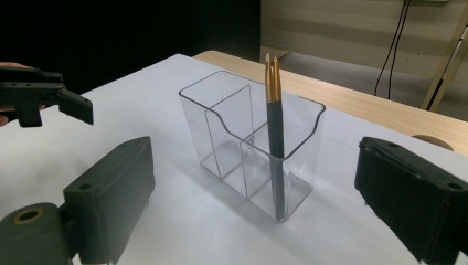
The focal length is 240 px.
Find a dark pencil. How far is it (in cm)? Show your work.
Pixel: (272, 71)
Endpoints: (271, 63), (280, 218)
Span in the image = sqrt((280 - 271)**2 + (218 - 63)**2) = 155 px
Actual span ~ 14.0 cm
Depth = focal length * actual span / span in the image = 240 * 14.0 / 155 = 21.7 cm
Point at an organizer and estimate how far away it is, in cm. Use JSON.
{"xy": [247, 161], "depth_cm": 20.3}
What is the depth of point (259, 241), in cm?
21.3
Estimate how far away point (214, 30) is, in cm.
109.5
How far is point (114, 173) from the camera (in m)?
0.065
